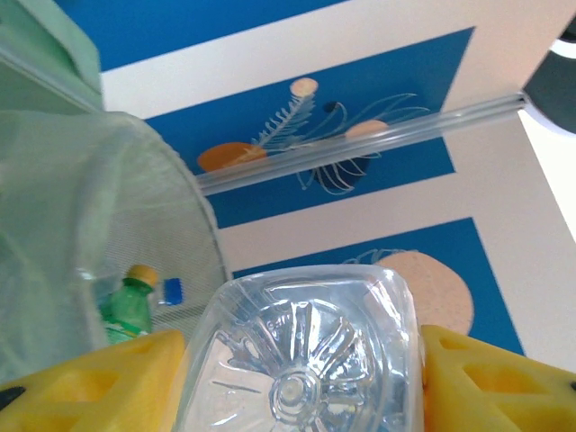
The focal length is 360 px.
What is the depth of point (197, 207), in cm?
38.9
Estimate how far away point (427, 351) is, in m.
0.076
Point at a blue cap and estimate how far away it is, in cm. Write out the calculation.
Location: (173, 290)
Opposite edges: (173, 278), (173, 304)
Span in pixels = 304 - 278 = 26 px
Physical span ≈ 2.9 cm
Depth = focal length * physical span / span in pixels = 360 * 2.9 / 26 = 40.2 cm
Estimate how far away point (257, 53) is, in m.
0.560
